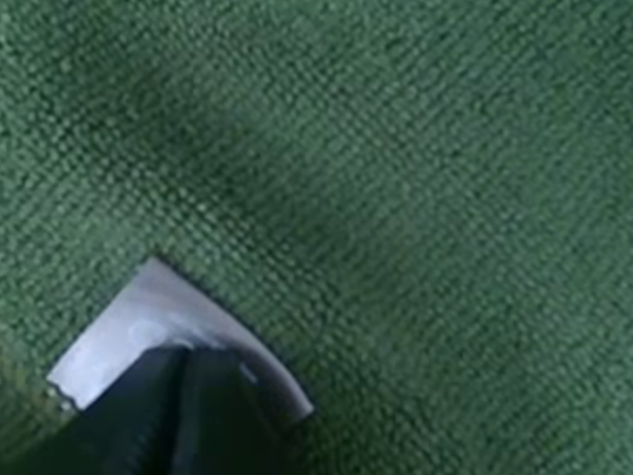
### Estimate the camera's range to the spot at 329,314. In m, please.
0.126 metres

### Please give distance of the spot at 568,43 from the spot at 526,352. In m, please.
0.049 metres

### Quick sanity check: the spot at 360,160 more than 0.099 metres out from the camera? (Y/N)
Y

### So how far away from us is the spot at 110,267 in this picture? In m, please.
0.123 metres

